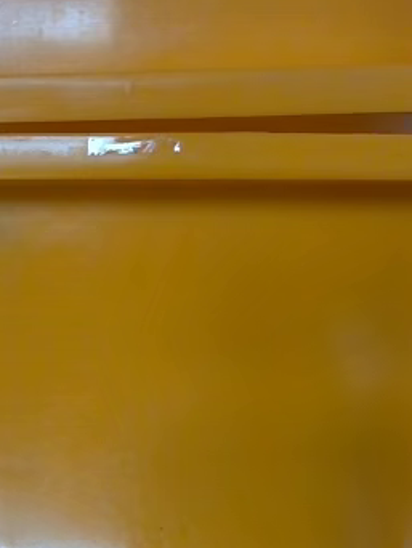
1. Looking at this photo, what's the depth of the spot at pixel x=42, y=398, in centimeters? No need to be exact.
roughly 29 centimeters
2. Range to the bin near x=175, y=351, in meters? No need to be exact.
roughly 0.29 meters
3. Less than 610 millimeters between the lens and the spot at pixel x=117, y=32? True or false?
true
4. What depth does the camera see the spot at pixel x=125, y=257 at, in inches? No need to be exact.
roughly 11 inches
